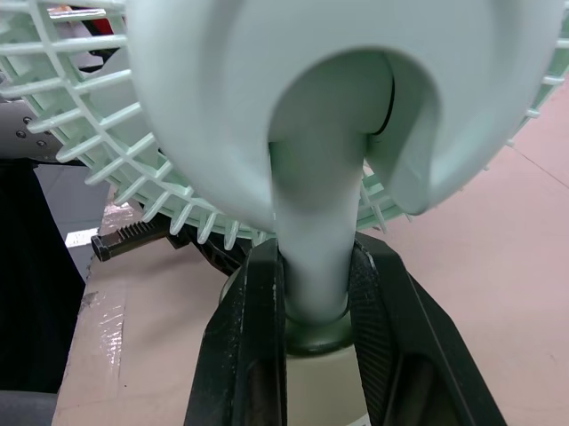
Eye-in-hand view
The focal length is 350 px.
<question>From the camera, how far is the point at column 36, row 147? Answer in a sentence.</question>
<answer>Its depth is about 9.0 inches.</answer>
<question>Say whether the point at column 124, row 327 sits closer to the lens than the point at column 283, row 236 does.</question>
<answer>No.</answer>
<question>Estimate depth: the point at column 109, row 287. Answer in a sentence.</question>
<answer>Its depth is about 8.8 inches.</answer>
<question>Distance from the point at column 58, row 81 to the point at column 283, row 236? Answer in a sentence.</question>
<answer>That's roughly 2.2 inches.</answer>
